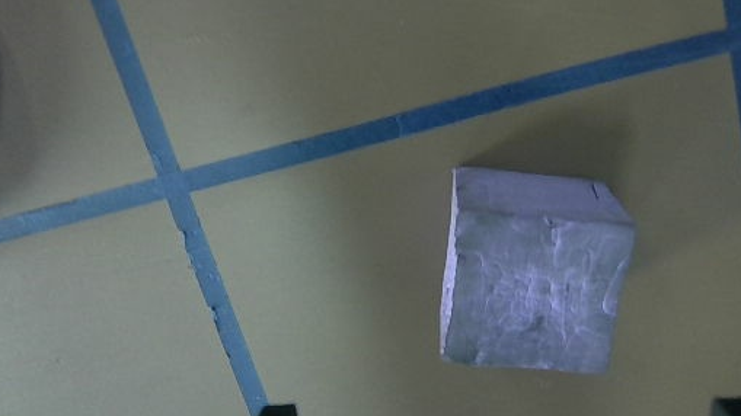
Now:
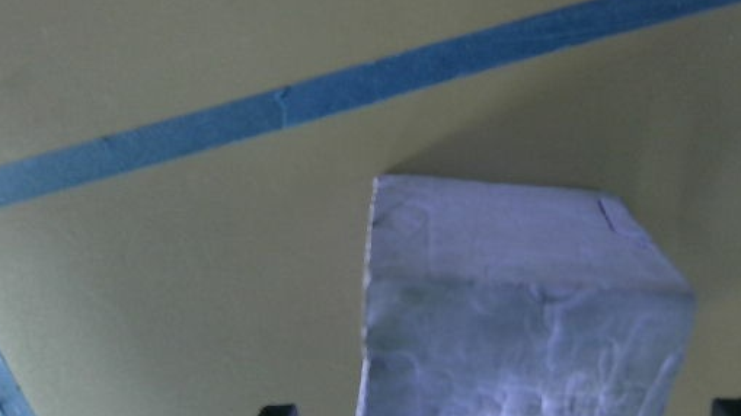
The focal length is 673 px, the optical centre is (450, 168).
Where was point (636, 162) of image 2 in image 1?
[617, 162]
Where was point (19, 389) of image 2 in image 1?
[227, 297]
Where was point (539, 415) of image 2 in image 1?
[549, 293]
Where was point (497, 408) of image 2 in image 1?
[525, 287]
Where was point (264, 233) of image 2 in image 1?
[384, 202]
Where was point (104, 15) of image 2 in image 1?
[301, 70]
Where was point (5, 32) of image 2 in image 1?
[245, 79]
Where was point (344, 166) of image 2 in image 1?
[435, 161]
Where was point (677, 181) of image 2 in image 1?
[644, 175]
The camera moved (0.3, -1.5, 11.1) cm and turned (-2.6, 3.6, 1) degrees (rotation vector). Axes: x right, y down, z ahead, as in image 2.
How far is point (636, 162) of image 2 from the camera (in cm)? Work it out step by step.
In image 1: (617, 162)
Lens distortion: small
Corrected for the turn = (617, 162) rotated by (2.6, -3.6, -1) degrees = (573, 129)
Disparity in x = 573 - 636 = -63 px
Pixels from centre = 573 - 450 = 123 px
Depth = (focal length × move right - pixels from centre × move ahead) / disparity = (673 × 0.3 - 123 × 11.1) / (-63) = (201.9 - 1365.3) / (-63) = -1163.4 / (-63) = 18.5 cm
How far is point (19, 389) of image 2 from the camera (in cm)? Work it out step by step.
In image 1: (227, 297)
Lens distortion: small
Corrected for the turn = (227, 297) rotated by (2.6, -3.6, -1) degrees = (183, 272)
Disparity in x = 183 - 19 = 164 px
Pixels from centre = 183 - 450 = -267 px
Depth = (focal length × move right - pixels from centre × move ahead) / disparity = (673 × 0.3 - (-267) × 11.1) / 164 = (201.9 - (-2963.7)) / 164 = 3165.6 / 164 = 19.3 cm
